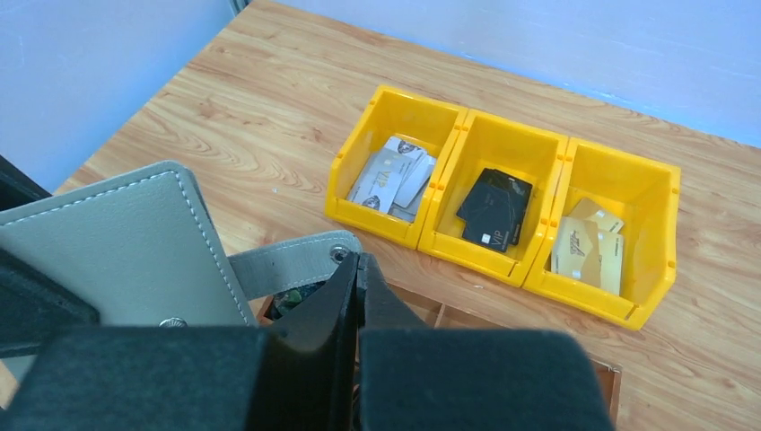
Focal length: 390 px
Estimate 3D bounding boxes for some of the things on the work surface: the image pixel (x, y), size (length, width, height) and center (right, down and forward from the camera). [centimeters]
1. yellow plastic bin: [643, 192], [18.0, 12.0, 7.9], [24.1, 2.0, 42.9] cm
2. yellow plastic bin: [535, 155], [17.8, 11.9, 7.9], [13.1, -1.9, 45.6] cm

